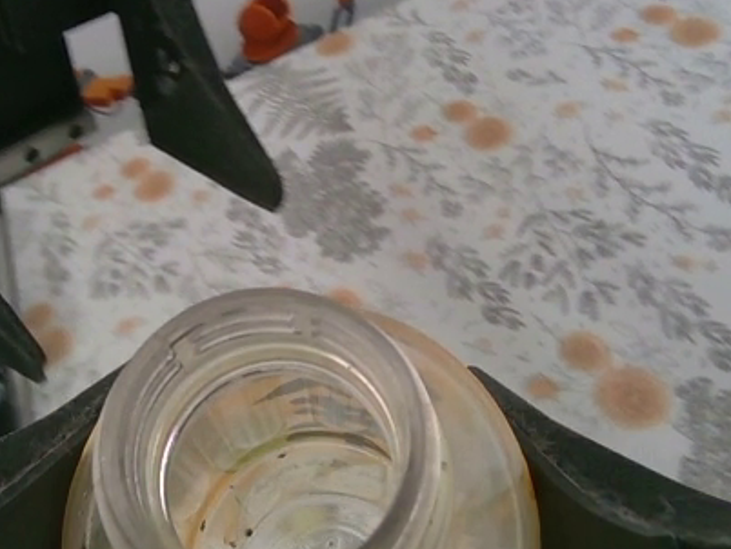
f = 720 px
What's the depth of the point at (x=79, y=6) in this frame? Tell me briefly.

23.6 cm from the camera.

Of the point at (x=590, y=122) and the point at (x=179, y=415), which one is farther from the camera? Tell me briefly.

The more distant is the point at (x=590, y=122).

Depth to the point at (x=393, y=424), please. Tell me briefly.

Its depth is about 9.5 cm.

